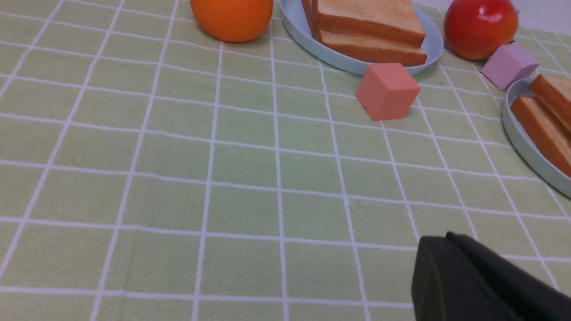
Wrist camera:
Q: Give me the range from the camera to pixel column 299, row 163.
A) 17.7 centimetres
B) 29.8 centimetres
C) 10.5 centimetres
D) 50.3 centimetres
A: B)
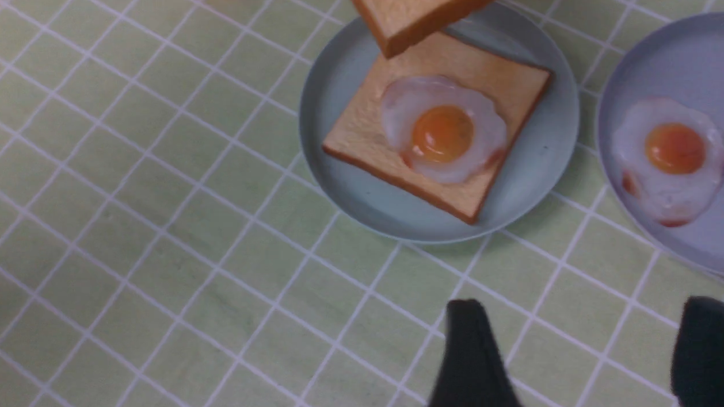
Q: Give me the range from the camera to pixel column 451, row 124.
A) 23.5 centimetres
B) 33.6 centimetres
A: B)
